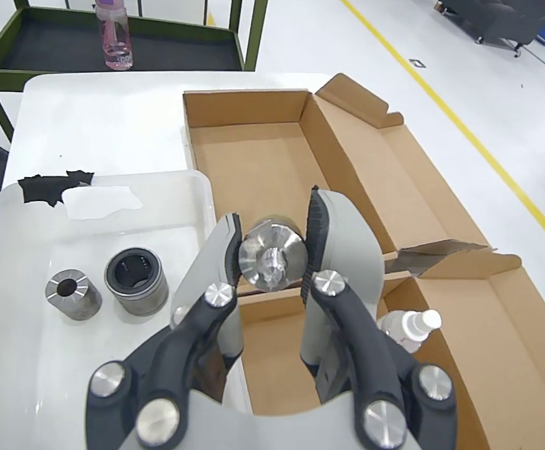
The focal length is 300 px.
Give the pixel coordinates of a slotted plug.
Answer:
[73,293]

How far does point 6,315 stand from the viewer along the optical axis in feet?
0.910

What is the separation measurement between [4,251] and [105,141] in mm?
241

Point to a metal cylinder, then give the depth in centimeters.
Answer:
(271, 264), 10.6 centimeters

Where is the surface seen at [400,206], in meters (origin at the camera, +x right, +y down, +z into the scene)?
(0.189, -0.028, 0.441)

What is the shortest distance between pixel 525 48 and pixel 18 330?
16.298 ft

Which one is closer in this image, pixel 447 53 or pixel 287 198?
pixel 287 198

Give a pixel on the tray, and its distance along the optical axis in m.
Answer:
(18, 399), 0.278 m

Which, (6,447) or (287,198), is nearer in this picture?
(6,447)

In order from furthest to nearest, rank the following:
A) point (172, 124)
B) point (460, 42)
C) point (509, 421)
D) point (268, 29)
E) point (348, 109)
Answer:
1. point (460, 42)
2. point (268, 29)
3. point (348, 109)
4. point (172, 124)
5. point (509, 421)

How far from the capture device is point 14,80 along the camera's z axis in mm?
694

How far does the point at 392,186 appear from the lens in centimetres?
47.4

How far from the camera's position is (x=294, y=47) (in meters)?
1.979

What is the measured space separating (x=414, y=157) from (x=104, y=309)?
0.580 metres

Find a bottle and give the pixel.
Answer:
[406,327]

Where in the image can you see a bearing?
(136, 280)

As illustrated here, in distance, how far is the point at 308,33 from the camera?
212.4 centimetres

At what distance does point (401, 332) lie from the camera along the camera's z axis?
262mm

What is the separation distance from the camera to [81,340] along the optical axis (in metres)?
0.321

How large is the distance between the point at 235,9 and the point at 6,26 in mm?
653

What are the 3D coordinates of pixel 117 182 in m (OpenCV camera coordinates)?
(-0.163, -0.044, 0.318)

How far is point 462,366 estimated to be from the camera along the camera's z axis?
0.302 metres
